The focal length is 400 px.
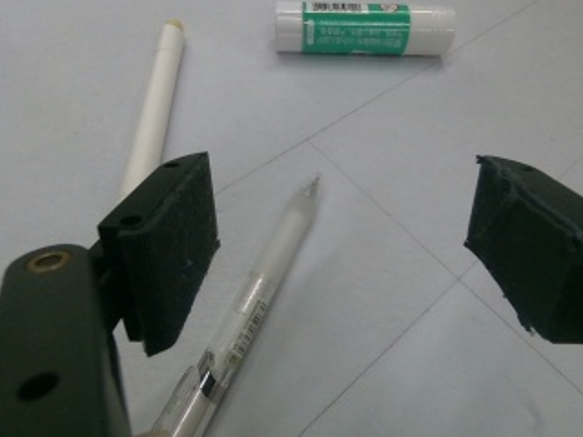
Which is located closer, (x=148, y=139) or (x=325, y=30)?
(x=148, y=139)

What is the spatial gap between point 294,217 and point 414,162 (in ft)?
0.21

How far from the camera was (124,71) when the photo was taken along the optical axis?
21.1cm

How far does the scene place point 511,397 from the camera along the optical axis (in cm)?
13.0

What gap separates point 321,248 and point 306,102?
0.273 ft

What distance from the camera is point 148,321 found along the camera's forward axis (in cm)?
8.3

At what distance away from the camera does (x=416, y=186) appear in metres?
0.17

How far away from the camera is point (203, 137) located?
0.19m

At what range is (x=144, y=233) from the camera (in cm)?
7.6

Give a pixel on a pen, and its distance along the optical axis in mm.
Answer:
(250, 308), 140 mm

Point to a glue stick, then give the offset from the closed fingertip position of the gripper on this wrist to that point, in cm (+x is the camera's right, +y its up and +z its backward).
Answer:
[365, 28], offset (2.7, 9.5, -9.7)

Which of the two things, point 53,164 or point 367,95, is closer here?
point 53,164

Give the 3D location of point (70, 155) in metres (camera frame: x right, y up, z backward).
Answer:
(-0.098, 0.028, -0.182)

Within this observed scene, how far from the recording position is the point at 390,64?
0.22m

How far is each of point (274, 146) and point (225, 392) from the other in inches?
4.22

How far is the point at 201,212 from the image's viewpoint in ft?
0.34

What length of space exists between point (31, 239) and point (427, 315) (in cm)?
15.5

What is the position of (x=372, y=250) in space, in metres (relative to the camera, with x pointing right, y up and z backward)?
(0.033, -0.013, -0.159)

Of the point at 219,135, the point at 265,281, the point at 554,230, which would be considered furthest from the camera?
the point at 219,135

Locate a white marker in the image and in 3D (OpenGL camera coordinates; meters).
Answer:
(152, 104), at (-0.065, 0.053, -0.189)
